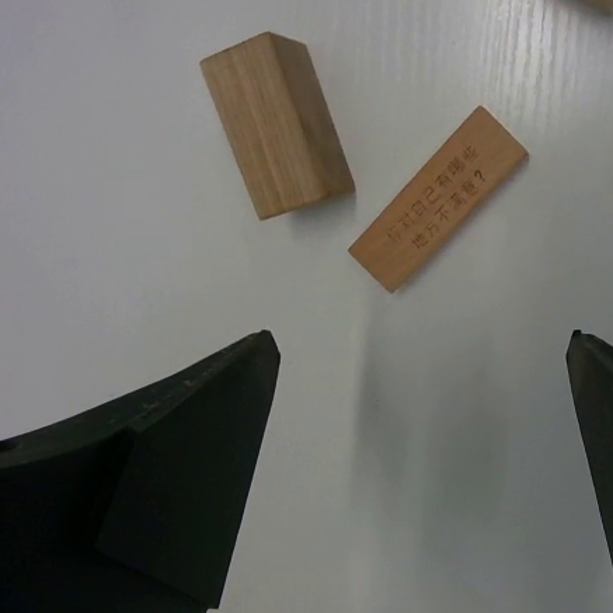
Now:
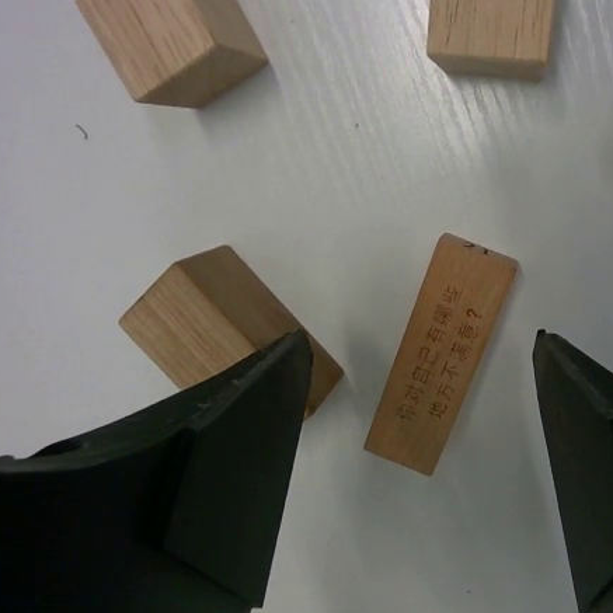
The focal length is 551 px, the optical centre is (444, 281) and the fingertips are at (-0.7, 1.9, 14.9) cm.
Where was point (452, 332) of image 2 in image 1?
[457, 183]
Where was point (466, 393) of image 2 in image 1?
[447, 237]
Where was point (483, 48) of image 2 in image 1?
out of view
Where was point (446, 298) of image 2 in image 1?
[464, 154]
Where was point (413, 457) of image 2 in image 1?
[384, 272]
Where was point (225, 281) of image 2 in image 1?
[297, 70]
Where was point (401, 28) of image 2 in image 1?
out of view
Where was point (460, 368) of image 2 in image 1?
[451, 215]
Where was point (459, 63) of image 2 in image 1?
out of view
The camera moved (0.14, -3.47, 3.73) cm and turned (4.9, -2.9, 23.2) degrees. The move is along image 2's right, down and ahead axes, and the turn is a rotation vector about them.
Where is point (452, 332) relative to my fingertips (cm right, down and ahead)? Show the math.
Same point in image 1: (457, 183)
Lens distortion: small
With the camera's turn undone = (457, 183) rotated by (-4.9, 2.9, -23.2) degrees = (454, 227)
Shift in y = 227 − 332 = -105 px
Pixels from centre = 227 − 281 = -54 px
Depth = (focal length × move down − pixels from centre × move ahead) ÷ shift = (551 × (-3.47) − (-54) × 3.73) ÷ (-105) = (-1911.97 − (-201.42)) ÷ (-105) = -1710.55 ÷ (-105) = 16.3 cm
Right of the camera = (x − centre x) × depth ÷ focal length = (452 − 444) × 16.3 ÷ 551 = 0.2 cm
Down from the camera = (y − centre y) × depth ÷ focal length = (332 − 281) × 16.3 ÷ 551 = 1.5 cm
Offset = (right, down, depth) − fingertips = (0.2, 1.5, 16.3) − (-0.7, 1.9, 14.9) = (0.9, -0.4, 1.4) cm
If I closed now, would that point be between the fingertips? maybe
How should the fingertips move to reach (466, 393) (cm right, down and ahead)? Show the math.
Same point in image 1: (447, 237)
Lens distortion: small
With the camera's turn undone = (447, 237) rotated by (-4.9, 2.9, -23.2) degrees = (466, 280)
Shift in y = 280 − 393 = -113 px
Pixels from centre = 280 − 281 = -1 px
Depth = (focal length × move down − pixels from centre × move ahead) ÷ shift = (551 × (-3.47) − (-1) × 3.73) ÷ (-113) = (-1911.97 − (-3.73)) ÷ (-113) = -1908.24 ÷ (-113) = 16.9 cm
Right of the camera = (x − centre x) × depth ÷ focal length = (466 − 444) × 16.9 ÷ 551 = 0.7 cm
Down from the camera = (y − centre y) × depth ÷ focal length = (393 − 281) × 16.9 ÷ 551 = 3.4 cm
Offset = (right, down, depth) − fingertips = (0.7, 3.4, 16.9) − (-0.7, 1.9, 14.9) = (1.4, 1.5, 2.0) cm
If I closed now, would that point be between the fingertips? no
